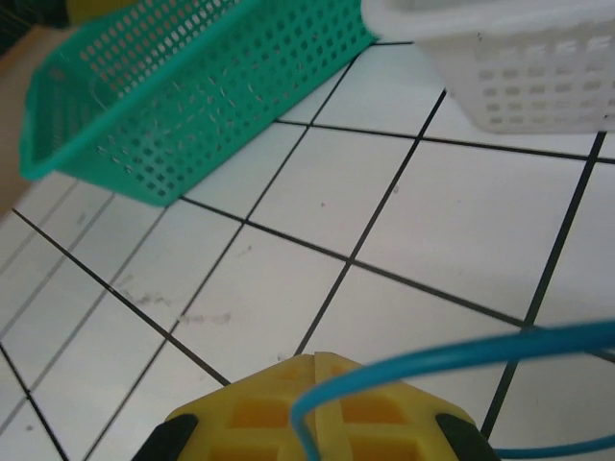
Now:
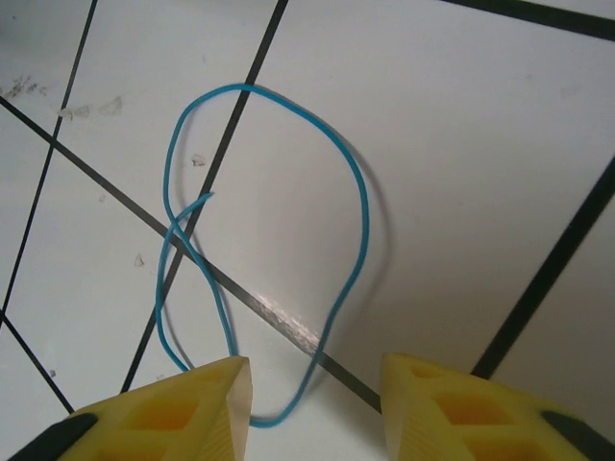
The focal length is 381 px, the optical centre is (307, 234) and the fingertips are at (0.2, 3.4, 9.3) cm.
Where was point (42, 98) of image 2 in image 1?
[166, 308]
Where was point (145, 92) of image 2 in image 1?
[249, 313]
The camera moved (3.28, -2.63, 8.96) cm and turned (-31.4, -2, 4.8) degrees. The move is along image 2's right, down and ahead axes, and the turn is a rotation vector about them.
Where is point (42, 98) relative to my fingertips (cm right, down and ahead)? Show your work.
Same point in image 1: (166, 308)
Lens distortion: small
With the camera's turn undone = (166, 308) rotated by (31.4, 2, -4.8) degrees = (174, 105)
Parallax in x = 174 - 42 = 132 px
Pixels from centre = 174 - 307 = -133 px
Depth = (focal length * move right - pixels from centre * move ahead) / parallax = (381 * 3.28 - (-133) * 8.96) / 132 = (1249.68 - (-1191.68)) / 132 = 2441.36 / 132 = 18.5 cm
Right of the camera ≈ -13.0 cm
Down from the camera ≈ -6.7 cm
From the fingertips = (right, down, depth) - fingertips = (-13.0, -6.7, 18.5) - (0.2, 3.4, 9.3) = (-13.2, -10.1, 9.2) cm
Between the fingers? no
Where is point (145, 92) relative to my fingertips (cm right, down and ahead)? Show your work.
Same point in image 1: (249, 313)
Lens distortion: small
With the camera's turn undone = (249, 313) rotated by (31.4, 2, -4.8) degrees = (259, 102)
Parallax in x = 259 - 145 = 114 px
Pixels from centre = 259 - 307 = -48 px
Depth = (focal length * move right - pixels from centre * move ahead) / parallax = (381 * 3.28 - (-48) * 8.96) / 114 = (1249.68 - (-430.08)) / 114 = 1679.76 / 114 = 14.7 cm
Right of the camera = (x - centre x) * depth / focal length = (145 - 307) * 14.7 / 381 = -6.3 cm
Down from the camera = (y - centre y) * depth / focal length = (92 - 234) * 14.7 / 381 = -5.5 cm
From the fingertips = (right, down, depth) - fingertips = (-6.3, -5.5, 14.7) - (0.2, 3.4, 9.3) = (-6.5, -8.9, 5.4) cm
Between the fingers? no
